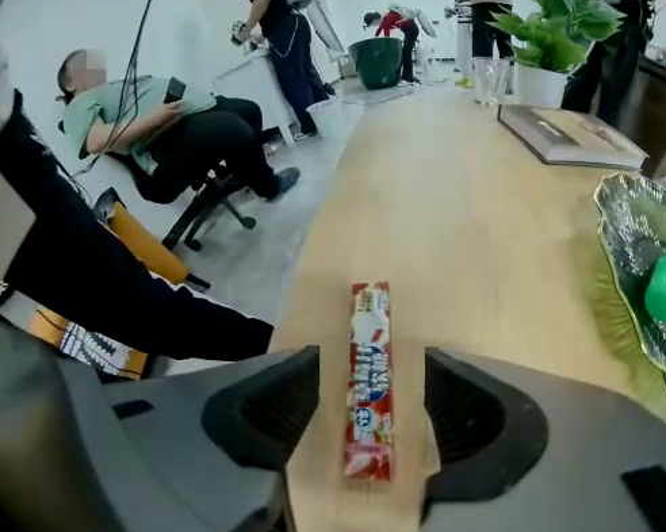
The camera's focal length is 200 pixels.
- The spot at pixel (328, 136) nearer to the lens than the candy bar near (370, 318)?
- no
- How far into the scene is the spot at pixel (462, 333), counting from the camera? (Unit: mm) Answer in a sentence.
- The spot at pixel (462, 333) is at a depth of 111 mm.
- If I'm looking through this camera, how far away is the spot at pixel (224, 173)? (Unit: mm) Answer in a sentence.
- Relative to the camera, the spot at pixel (224, 173) sits at a depth of 1385 mm.
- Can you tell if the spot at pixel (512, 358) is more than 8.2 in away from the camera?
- no
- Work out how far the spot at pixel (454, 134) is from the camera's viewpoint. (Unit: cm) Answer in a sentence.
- From where the picture was taken, the spot at pixel (454, 134) is about 24.4 cm away.
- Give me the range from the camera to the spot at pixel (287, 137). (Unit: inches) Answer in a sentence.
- The range from the camera to the spot at pixel (287, 137) is 62.4 in.
